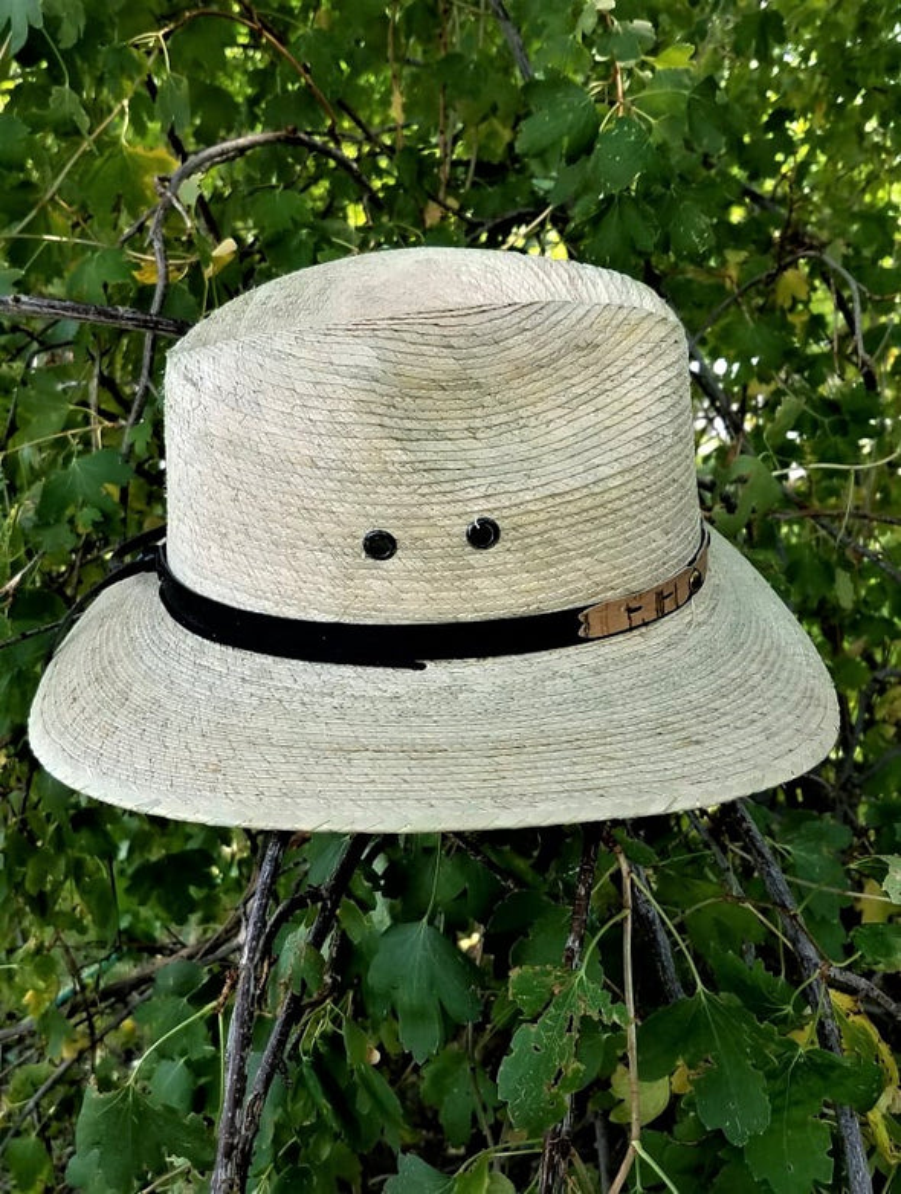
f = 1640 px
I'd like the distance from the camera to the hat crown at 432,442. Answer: 61.1 centimeters
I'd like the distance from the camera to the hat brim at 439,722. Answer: 59.5 centimeters
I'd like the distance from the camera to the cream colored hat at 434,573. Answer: 61.9 centimeters
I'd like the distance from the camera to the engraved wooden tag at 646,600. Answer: 64.4 centimeters
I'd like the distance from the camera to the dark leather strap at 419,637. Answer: 61.9 centimeters
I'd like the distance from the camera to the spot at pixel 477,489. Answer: 61.4 centimeters
